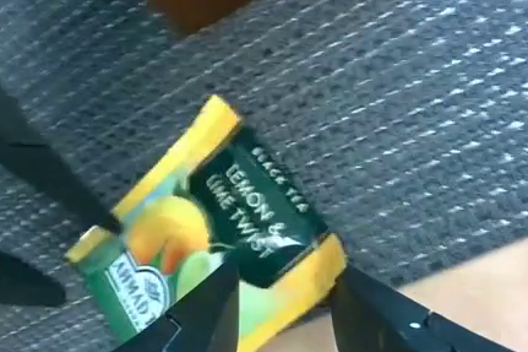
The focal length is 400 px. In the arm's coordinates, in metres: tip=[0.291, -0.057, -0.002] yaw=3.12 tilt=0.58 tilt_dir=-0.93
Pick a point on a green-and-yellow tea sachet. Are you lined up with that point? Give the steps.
Green-and-yellow tea sachet: pixel (201, 254)
Where the gripper would land: (294, 283)
Gap right in the image ≈ -0.028 m
Gap up in the image ≈ 0.008 m
Image right, in the arm's axes = (cos(yaw), sin(yaw)) = (cos(3.12), sin(3.12)) = (-1.000, 0.022)
Image up, in the arm's axes = (-sin(yaw), cos(yaw)) = (-0.022, -1.000)
Move = gap right · image right + gap up · image up = -0.028 · (-1.000, 0.022) + 0.008 · (-0.022, -1.000) = (0.028, -0.009) m
Goal = tip + move = (0.291, -0.057) + (0.028, -0.009) = (0.319, -0.066) m
Length of the move = √(0.028² + (-0.009)²) = 0.029 m
Lined up (within 0.02 m)? 0.029 ≥ 0.02, so no
